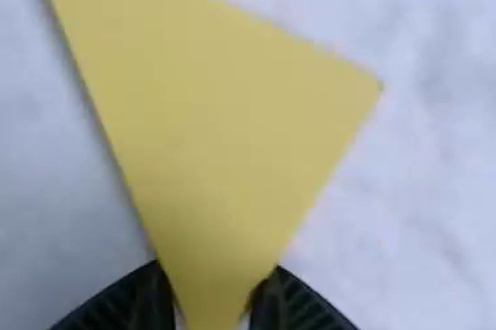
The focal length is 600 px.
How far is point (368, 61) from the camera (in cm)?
10.2
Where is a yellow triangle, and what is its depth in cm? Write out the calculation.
Location: (229, 116)
Endpoints: (108, 136), (318, 48)
Apparent size = √((318 − 108)² + (136 − 48)²) = 228 px
True size ≈ 4.1 cm
Depth = focal length × true size ÷ apparent size = 600 × 4.1 ÷ 228 = 10.8 cm
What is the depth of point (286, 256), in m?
0.115
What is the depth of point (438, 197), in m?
0.109
